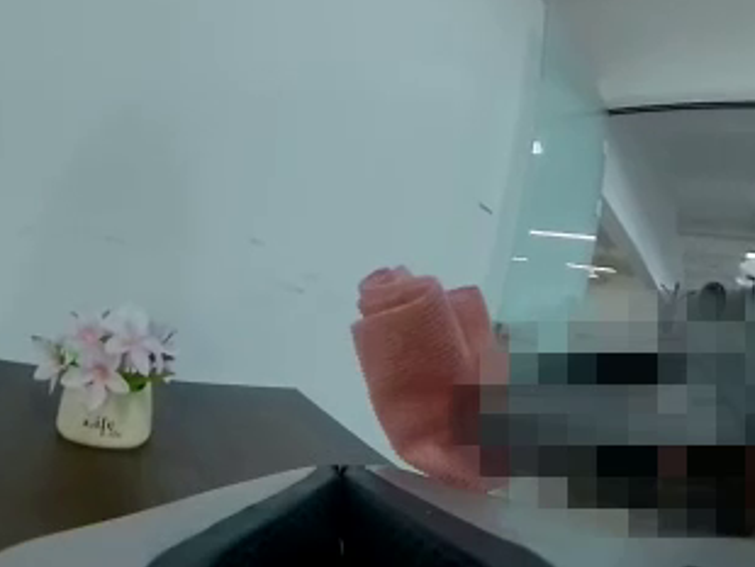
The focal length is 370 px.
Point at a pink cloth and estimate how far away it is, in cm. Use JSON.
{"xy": [424, 339], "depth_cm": 14.3}
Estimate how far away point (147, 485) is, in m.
0.377
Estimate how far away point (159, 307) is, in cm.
69.7
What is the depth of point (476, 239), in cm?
127.8
